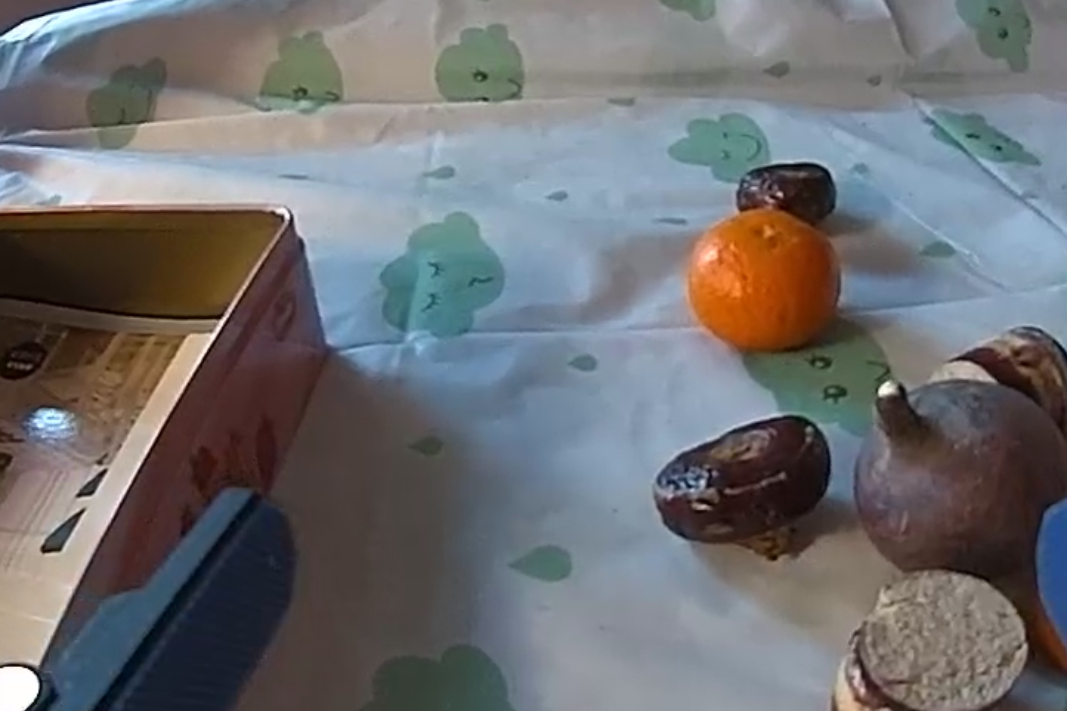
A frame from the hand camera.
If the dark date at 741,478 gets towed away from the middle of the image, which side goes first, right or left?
Right.

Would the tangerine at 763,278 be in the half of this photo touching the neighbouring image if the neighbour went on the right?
Yes.

